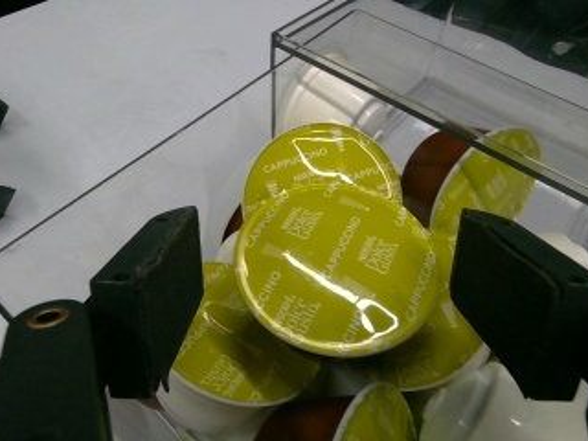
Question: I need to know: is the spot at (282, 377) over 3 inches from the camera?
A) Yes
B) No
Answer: A) Yes

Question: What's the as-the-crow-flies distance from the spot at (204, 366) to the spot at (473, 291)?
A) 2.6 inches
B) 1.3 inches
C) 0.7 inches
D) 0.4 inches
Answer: A) 2.6 inches

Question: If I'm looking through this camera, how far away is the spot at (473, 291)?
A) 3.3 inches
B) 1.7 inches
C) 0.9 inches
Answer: A) 3.3 inches

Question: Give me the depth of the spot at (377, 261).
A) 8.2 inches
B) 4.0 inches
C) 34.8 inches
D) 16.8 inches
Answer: B) 4.0 inches

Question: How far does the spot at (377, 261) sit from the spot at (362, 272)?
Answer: 0.2 inches

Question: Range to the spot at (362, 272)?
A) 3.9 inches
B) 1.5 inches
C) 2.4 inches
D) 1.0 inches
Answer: A) 3.9 inches

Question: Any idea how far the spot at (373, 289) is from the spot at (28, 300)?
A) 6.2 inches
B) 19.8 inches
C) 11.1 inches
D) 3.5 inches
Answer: D) 3.5 inches

